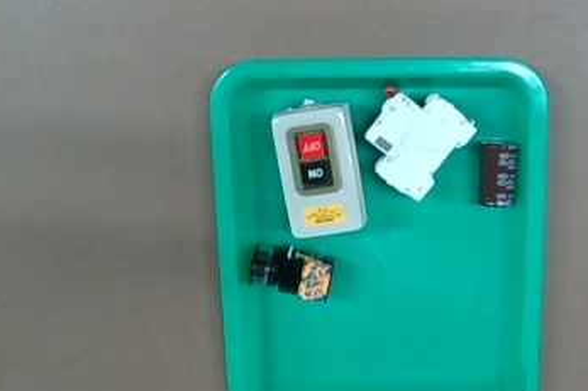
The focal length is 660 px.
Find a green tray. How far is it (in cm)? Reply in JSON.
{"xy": [417, 356], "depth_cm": 58.1}
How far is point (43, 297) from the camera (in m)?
0.57
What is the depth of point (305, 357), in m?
0.58
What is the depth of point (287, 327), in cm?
57.6
